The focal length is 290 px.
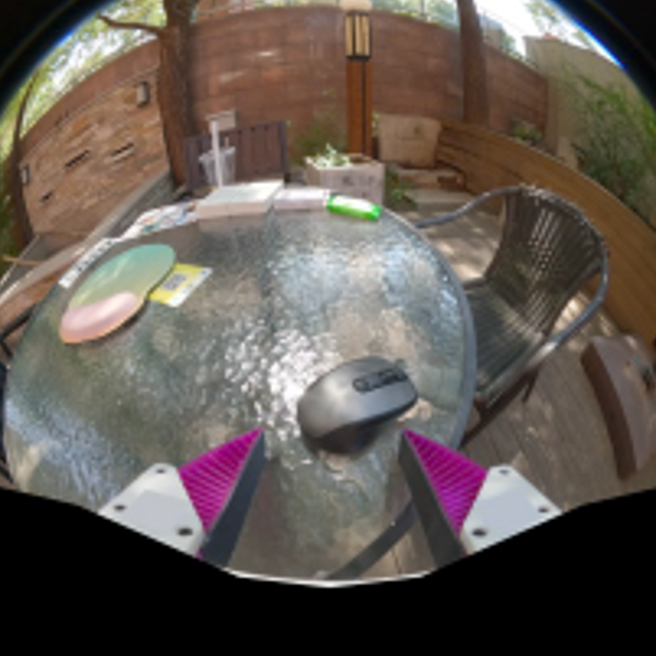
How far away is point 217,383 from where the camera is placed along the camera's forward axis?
0.242 meters

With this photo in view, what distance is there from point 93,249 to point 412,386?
2.371ft

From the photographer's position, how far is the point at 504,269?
0.830 metres

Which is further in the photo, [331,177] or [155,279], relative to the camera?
[331,177]

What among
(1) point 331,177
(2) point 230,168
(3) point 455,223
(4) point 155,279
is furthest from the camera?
(3) point 455,223

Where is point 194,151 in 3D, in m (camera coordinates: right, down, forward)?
(-0.604, -0.794, 0.996)

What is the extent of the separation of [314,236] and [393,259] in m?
0.127

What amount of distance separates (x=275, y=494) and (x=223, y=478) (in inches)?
3.67

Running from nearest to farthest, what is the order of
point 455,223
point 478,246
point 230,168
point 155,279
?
point 155,279
point 230,168
point 478,246
point 455,223

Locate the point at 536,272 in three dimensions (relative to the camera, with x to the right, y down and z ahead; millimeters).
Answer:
(663, -177, 714)

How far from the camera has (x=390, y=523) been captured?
0.513 feet

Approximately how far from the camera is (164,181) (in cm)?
231.0

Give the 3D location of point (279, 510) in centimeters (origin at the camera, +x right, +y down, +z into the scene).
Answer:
(-3.4, 12.6, 16.6)

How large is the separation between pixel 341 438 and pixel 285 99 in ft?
11.564

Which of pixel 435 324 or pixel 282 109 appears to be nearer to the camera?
pixel 435 324

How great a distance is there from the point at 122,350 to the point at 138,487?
263 millimetres

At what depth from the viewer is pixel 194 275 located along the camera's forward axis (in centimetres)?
36.3

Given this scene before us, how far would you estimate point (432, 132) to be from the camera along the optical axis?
2780 millimetres

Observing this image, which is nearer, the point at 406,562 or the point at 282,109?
the point at 406,562

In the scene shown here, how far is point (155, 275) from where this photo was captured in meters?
0.367

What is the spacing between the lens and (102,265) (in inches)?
16.38

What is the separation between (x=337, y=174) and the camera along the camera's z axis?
1562 mm

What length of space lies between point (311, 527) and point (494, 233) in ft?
8.410
